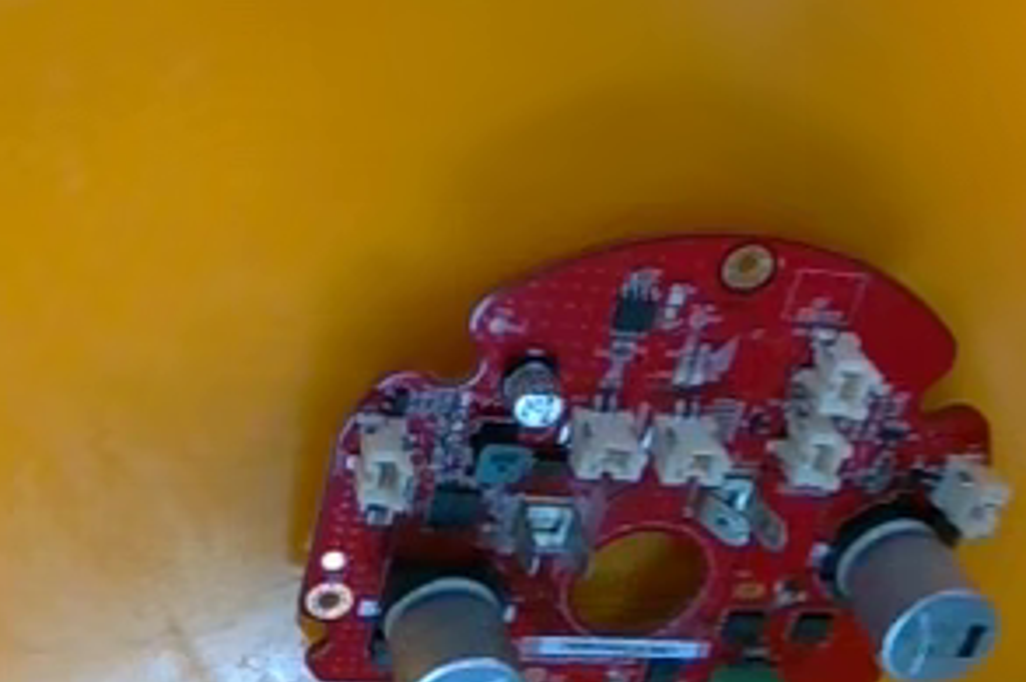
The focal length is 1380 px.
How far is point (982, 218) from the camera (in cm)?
18.8
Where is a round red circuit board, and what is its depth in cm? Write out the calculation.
Location: (649, 501)
Edge pixels: (316, 505), (1006, 505)
Size in pixels = 1006 - 316 = 690 px
Physical size ≈ 9.1 cm
Distance from the camera = focal length * physical size / size in pixels = 1380 * 9.1 / 690 = 18.2 cm
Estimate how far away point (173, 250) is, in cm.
17.0
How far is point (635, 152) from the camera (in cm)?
17.6
